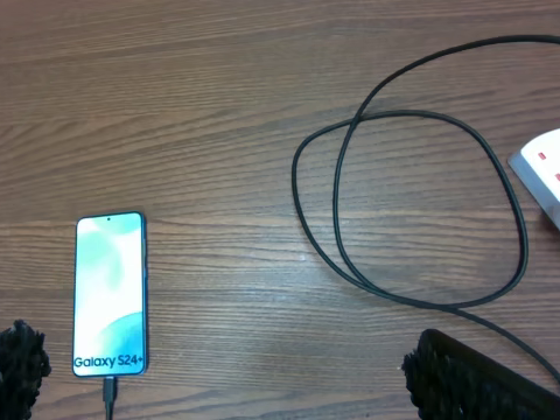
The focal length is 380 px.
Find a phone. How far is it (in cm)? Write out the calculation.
Position in the image: (111, 351)
Edge pixels: (110, 215), (110, 375)
Span in pixels = 375 − 215 = 160 px
Real span ≈ 15.6 cm
Distance from the camera = focal length × real span / span in pixels = 380 × 15.6 / 160 = 37.0 cm
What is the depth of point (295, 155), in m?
0.39
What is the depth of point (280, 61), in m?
0.42
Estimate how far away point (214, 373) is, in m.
0.35
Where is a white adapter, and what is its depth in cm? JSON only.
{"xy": [559, 163], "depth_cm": 32.4}
